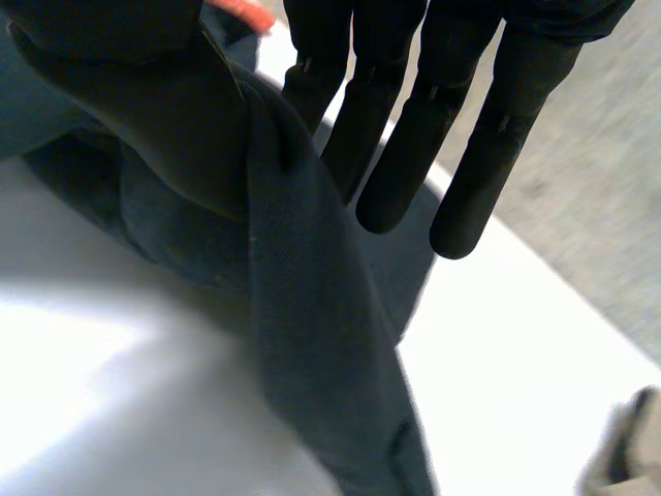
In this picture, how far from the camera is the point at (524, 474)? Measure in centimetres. I'd say 24.7 cm.
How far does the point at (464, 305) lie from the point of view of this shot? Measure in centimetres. Depth: 34.5 cm.
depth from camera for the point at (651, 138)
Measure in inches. That's 18.0 in.
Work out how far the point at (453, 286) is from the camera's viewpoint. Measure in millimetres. Roughly 358 mm.
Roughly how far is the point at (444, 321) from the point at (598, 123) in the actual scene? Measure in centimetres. I get 35.6 cm.
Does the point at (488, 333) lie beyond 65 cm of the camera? no
